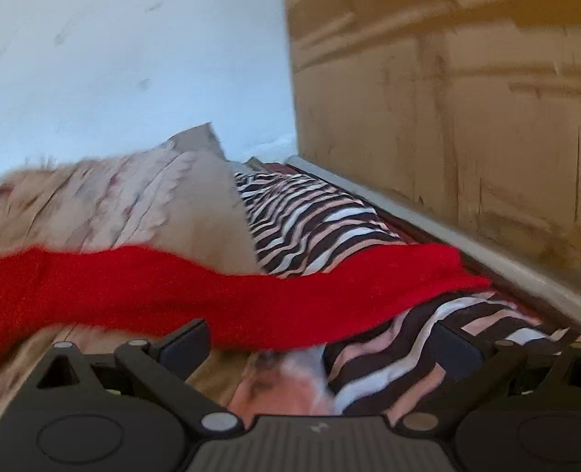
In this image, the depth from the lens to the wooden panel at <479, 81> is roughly 42.1 cm.
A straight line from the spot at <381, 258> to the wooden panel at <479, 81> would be 34.4 cm long.
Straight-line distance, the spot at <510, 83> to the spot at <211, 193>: 46.6 cm.
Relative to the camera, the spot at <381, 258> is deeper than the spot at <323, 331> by 5.8 cm.
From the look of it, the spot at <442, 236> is 50.5 cm from the camera.
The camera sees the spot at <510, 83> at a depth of 36.4 cm.
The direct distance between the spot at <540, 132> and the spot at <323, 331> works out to 37.1 cm.
